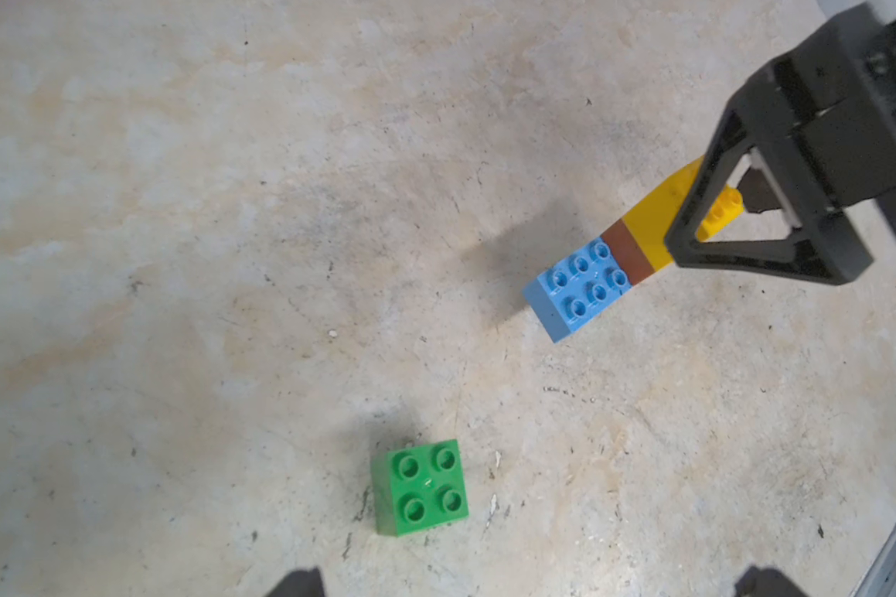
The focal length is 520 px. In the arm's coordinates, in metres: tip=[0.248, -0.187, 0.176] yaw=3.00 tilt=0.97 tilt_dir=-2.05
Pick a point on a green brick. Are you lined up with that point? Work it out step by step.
Green brick: at (417, 477)
Spot straight below the gripper: (357, 557)
Gap right in the image ≈ 0.014 m
Gap up in the image ≈ 0.029 m
Image right, in the arm's axes = (cos(yaw), sin(yaw)) = (cos(3.00), sin(3.00)) = (-0.990, 0.141)
Image up, in the arm's axes = (-sin(yaw), cos(yaw)) = (-0.141, -0.990)
Move = gap right × image right + gap up × image up = 0.014 × (-0.990, 0.141) + 0.029 × (-0.141, -0.990) = (-0.018, -0.027) m
Goal = tip + move = (0.248, -0.187) + (-0.018, -0.027) = (0.230, -0.214) m
Distance to move = √((-0.018)² + (-0.027)²) = 0.032 m
Lined up (within 0.02 m)? 0.032 ≥ 0.02, so no
